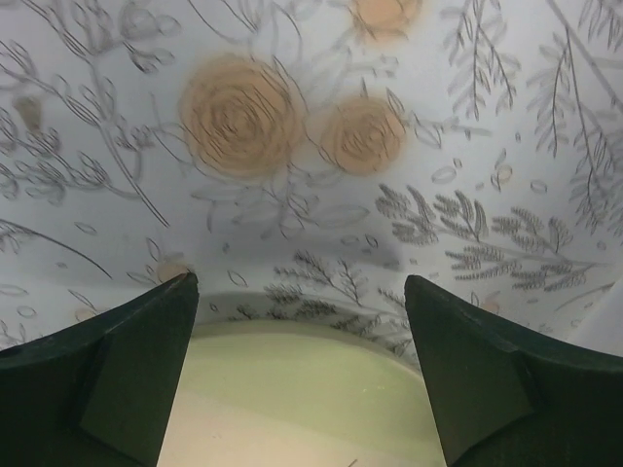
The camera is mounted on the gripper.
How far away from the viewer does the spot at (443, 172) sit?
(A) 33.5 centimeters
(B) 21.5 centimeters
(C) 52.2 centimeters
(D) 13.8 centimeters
D
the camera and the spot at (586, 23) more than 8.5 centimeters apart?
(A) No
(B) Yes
B
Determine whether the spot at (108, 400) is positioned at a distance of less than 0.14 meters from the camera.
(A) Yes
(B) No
A
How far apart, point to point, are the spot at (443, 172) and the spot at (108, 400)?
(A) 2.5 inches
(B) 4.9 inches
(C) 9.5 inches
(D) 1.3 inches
B
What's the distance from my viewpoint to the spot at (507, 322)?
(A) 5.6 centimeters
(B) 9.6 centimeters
B
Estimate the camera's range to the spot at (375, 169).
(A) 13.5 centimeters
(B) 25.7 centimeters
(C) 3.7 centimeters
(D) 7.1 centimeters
A
